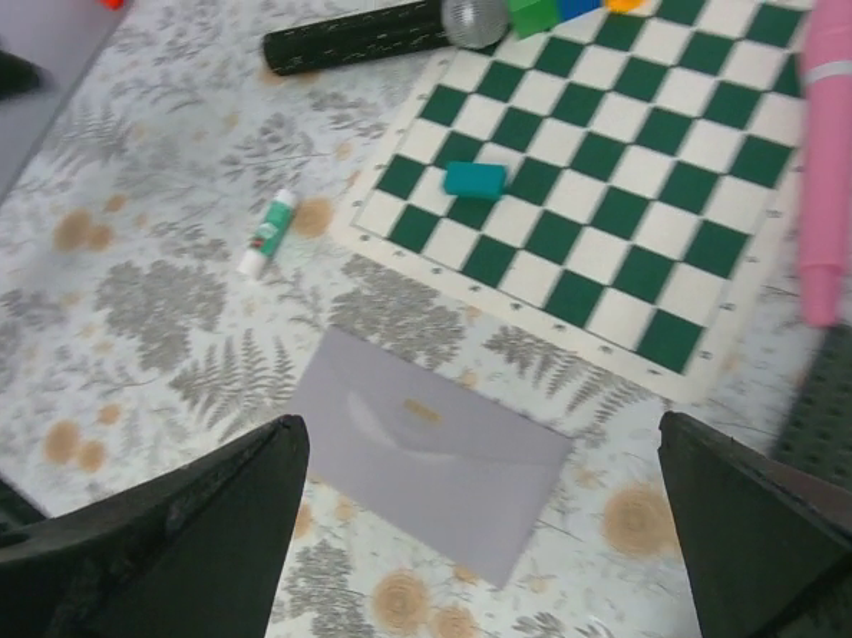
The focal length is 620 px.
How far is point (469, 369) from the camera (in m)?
0.46
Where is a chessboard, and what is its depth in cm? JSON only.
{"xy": [633, 108], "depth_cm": 48.3}
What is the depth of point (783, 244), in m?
0.42
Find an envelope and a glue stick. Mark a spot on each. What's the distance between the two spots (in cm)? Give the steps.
Envelope: at (431, 455), depth ≈ 45.0 cm
Glue stick: at (266, 240), depth ≈ 53.3 cm
Offset in the image plane ≈ 22.7 cm
Depth offset = 53.3 - 45.0 = 8.3 cm
Distance = √(offset in the image plane² + depth offset²) = √(22.7² + 8.3²) = 24.2 cm
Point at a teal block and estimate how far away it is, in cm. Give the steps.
Pixel: (472, 178)
Edge pixels: (445, 177), (504, 183)
Size in pixels = √((504 - 445)² + (183 - 177)²) = 59 px
Actual size ≈ 4.8 cm
Depth = focal length × actual size / size in pixels = 620 × 4.8 / 59 = 50.4 cm
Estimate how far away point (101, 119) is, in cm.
66.4
